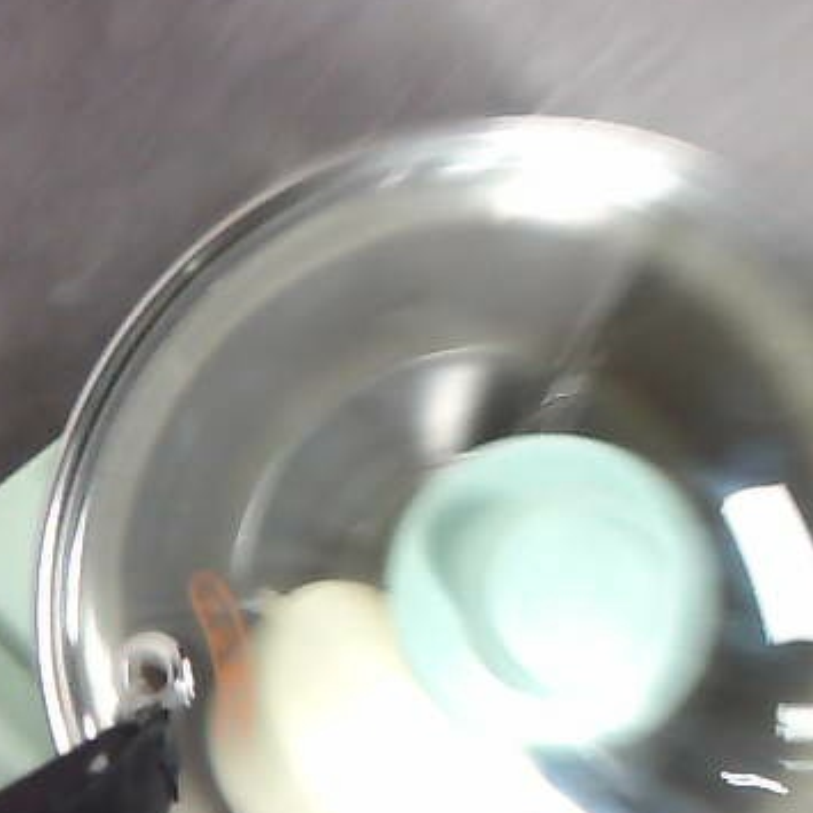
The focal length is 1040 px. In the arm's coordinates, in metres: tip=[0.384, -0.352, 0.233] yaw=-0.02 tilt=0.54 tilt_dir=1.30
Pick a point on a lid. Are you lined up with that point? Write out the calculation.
Lid: at (488, 470)
Where the gripper would land: (515, 715)
Offset right in the image ≈ -0.005 m
Offset up in the image ≈ 0.037 m
Image right, in the arm's axes = (cos(yaw), sin(yaw)) = (cos(-0.02), sin(-0.02)) = (1.000, -0.020)
Image up, in the arm's axes = (-sin(yaw), cos(yaw)) = (0.020, 1.000)
Move = offset right × image right + offset up × image up = -0.005 × (1.000, -0.020) + 0.037 × (0.020, 1.000) = (-0.004, 0.037) m
Goal = tip + move = (0.384, -0.352) + (-0.004, 0.037) = (0.380, -0.315) m
Distance to move = √((-0.004)² + 0.037²) = 0.037 m
Lined up (within 0.02 m)? 0.037 ≥ 0.02, so no
